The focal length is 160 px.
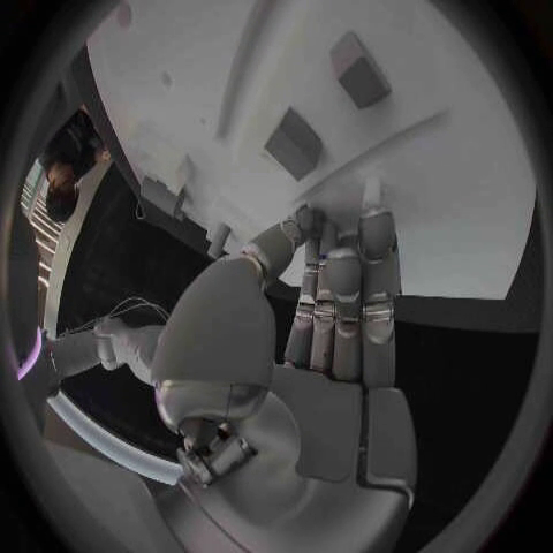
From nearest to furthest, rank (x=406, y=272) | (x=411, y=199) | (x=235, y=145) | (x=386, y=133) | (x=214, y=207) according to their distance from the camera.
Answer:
1. (x=386, y=133)
2. (x=411, y=199)
3. (x=235, y=145)
4. (x=406, y=272)
5. (x=214, y=207)

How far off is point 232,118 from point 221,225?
4.50 inches

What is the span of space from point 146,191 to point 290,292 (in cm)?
40.9

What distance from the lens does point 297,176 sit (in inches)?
2.57

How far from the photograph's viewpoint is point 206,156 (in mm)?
108

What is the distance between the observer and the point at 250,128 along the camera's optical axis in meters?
0.069

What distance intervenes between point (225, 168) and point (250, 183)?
0.026 metres

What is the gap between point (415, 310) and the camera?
0.598 ft

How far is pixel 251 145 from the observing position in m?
0.079

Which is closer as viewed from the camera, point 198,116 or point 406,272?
point 198,116

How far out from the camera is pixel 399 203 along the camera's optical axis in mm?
73

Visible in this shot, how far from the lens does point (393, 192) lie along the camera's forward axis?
0.071m

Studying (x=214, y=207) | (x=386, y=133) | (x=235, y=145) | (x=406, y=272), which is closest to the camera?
(x=386, y=133)

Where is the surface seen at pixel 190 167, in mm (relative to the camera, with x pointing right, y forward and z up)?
(-89, 129, 88)

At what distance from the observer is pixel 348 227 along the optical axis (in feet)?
0.382

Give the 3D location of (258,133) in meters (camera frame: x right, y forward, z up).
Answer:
(-0.011, 0.070, 0.062)

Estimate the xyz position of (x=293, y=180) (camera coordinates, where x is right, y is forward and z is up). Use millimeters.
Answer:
(9, 92, 49)

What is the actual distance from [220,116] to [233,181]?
5.9 cm

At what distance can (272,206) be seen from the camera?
0.130m

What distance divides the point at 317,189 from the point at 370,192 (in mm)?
39

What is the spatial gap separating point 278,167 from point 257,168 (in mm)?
16

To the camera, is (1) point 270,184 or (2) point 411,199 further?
(1) point 270,184
